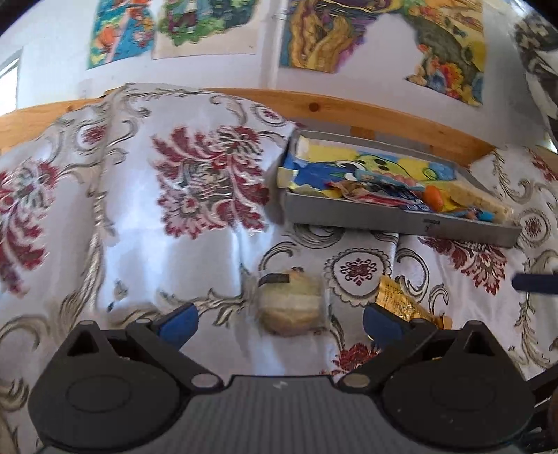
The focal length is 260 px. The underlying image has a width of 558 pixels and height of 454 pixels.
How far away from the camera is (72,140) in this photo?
0.727ft

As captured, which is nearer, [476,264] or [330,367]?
[330,367]

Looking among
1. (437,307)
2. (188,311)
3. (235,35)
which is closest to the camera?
(188,311)

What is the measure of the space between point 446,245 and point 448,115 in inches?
17.45

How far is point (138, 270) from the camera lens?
0.167m

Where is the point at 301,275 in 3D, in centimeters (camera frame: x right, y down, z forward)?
(1.7, 2.7, 21.4)

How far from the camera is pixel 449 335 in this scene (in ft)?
0.256

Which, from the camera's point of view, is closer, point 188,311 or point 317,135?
point 188,311

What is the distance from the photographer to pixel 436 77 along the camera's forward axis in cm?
44.8

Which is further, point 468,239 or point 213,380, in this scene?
point 468,239

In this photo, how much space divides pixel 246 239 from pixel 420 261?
18.7cm

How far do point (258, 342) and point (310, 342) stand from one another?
0.042m

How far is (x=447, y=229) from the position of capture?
0.265m

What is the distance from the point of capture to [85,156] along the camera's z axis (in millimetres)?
228

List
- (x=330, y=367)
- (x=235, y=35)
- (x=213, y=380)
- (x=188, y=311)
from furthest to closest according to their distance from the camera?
(x=235, y=35), (x=330, y=367), (x=188, y=311), (x=213, y=380)

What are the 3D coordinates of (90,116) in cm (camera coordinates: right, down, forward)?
(-27.0, -17.9, 25.9)

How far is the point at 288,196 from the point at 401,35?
1.757ft

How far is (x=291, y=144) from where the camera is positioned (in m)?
0.384

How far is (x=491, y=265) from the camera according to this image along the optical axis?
24.0cm

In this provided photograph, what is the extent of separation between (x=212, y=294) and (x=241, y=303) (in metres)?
0.024

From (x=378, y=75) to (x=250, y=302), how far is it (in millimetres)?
561

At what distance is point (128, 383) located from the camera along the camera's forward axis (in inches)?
2.00

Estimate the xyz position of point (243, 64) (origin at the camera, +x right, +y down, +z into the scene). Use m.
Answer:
(-0.085, -0.398, 0.475)
